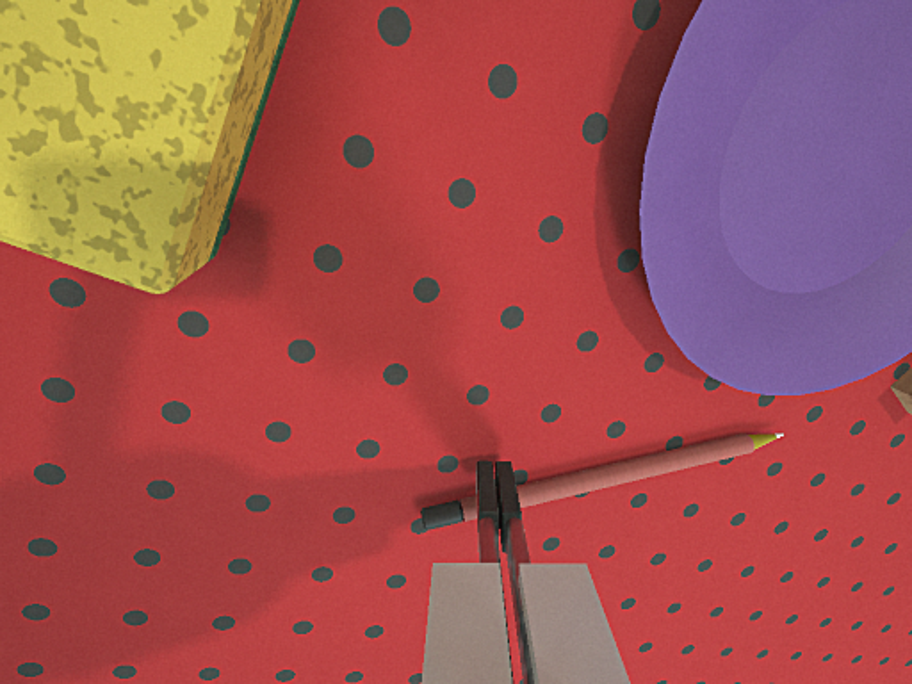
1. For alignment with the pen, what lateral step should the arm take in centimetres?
4.1 right
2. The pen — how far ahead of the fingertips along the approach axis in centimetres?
0.9
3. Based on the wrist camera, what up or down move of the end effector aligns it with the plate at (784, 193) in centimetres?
9.3 up
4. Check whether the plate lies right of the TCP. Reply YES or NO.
YES.
